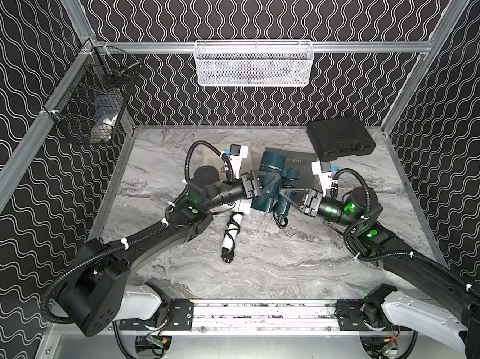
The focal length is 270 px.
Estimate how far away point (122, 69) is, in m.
0.940
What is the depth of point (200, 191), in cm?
58.3
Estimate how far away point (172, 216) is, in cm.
59.1
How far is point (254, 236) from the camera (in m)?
0.912
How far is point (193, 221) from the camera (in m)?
0.596
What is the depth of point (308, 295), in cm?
79.9
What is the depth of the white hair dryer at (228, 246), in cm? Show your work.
Physical span ≈ 9.5 cm
Edges: (225, 262), (230, 231)
Apparent span = √((230 − 225)² + (262 − 231)²) = 31 px
Distance from the camera = focal length × physical span ÷ apparent span = 270 × 9.5 ÷ 31 = 82.7 cm
